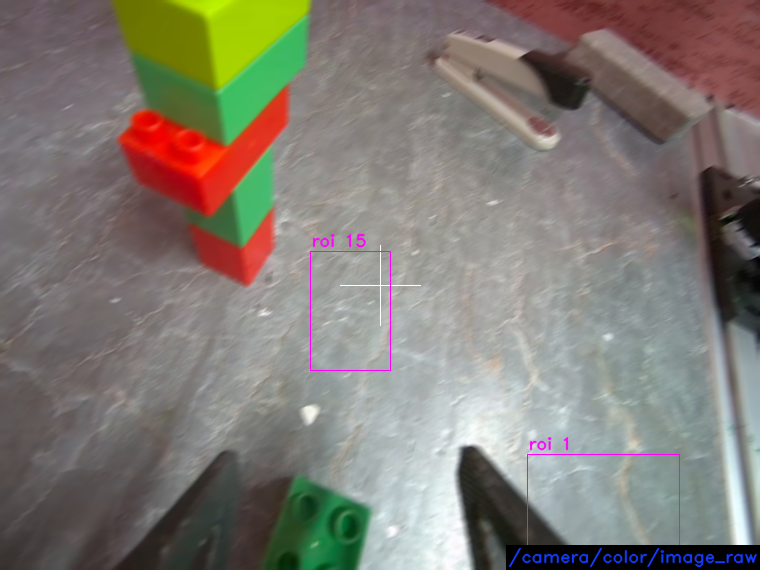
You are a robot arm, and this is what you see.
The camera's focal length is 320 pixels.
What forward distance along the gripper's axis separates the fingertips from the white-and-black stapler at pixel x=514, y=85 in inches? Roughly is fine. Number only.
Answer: 12
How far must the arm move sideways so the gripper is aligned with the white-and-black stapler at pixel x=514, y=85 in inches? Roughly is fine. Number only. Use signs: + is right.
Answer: +6
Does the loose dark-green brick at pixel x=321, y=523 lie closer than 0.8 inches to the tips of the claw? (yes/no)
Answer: no
